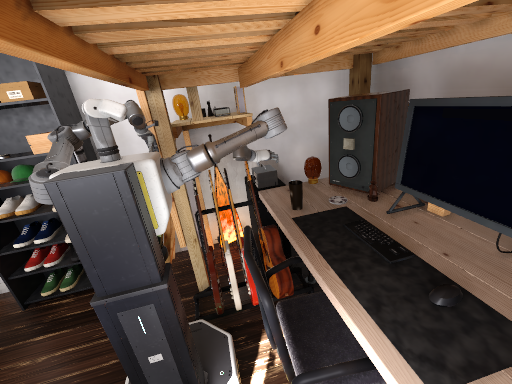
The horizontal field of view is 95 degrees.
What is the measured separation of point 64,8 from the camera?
426 millimetres

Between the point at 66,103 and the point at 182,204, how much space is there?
45.31 inches

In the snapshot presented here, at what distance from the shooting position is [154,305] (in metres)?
0.78

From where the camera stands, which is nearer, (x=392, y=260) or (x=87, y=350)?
(x=392, y=260)

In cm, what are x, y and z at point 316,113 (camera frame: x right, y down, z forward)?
(52.1, -67.6, 202.0)

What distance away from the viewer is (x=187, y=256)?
2.44 metres

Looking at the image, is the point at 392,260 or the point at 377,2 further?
the point at 392,260

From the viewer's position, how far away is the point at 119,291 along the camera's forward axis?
2.469 ft

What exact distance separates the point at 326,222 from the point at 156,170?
841 millimetres

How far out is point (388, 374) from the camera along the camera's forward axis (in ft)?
1.82

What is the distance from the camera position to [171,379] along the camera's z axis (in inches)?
35.77

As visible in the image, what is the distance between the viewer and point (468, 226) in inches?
40.66

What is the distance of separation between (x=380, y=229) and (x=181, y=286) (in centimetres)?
167.9

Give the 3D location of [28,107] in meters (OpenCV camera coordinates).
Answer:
(-1.758, -0.653, 1.813)

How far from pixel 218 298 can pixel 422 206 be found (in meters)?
1.28

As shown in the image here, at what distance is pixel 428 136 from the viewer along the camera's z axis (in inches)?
39.54

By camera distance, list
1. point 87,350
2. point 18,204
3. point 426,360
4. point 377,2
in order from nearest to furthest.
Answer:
1. point 377,2
2. point 426,360
3. point 87,350
4. point 18,204

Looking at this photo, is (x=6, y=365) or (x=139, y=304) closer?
(x=139, y=304)

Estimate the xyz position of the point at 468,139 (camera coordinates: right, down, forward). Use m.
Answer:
(0.773, -0.191, 0.853)

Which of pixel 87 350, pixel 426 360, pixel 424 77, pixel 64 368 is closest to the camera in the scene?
pixel 426 360

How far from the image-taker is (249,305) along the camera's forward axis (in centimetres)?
162.3

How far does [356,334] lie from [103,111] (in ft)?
3.30

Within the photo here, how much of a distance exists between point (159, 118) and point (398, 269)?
146.2cm
